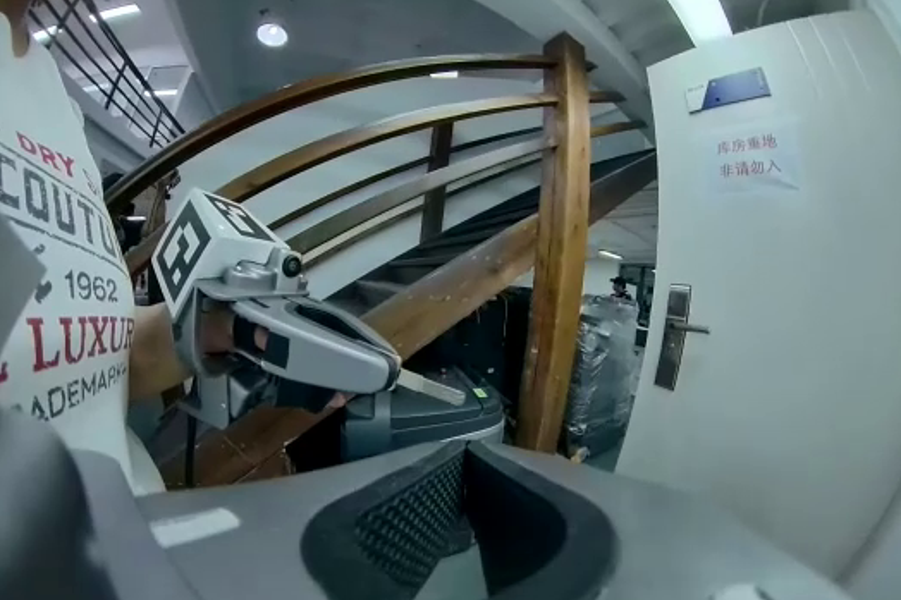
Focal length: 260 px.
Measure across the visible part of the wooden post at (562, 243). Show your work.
Real size ≈ 19.9 cm
Opposite edges: (538, 242), (585, 245)
Size in pixels = √((585 − 538)² + (245 − 242)²) = 47 px
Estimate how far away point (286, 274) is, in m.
0.172
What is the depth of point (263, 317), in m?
0.126
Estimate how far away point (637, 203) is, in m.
2.973
